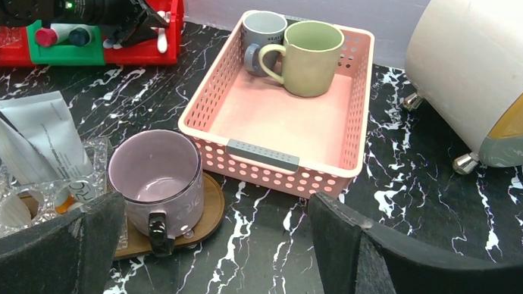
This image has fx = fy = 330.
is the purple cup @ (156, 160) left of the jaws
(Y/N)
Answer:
Y
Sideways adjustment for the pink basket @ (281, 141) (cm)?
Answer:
right by 8 cm
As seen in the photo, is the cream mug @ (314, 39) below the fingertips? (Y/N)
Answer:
N
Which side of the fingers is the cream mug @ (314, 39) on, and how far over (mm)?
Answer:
right by 143 mm
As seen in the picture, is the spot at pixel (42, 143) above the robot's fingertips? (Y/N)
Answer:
Y
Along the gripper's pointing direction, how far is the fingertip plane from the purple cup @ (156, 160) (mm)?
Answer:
150 mm
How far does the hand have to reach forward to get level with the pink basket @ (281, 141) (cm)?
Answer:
24 cm
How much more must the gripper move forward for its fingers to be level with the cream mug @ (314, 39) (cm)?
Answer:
39 cm
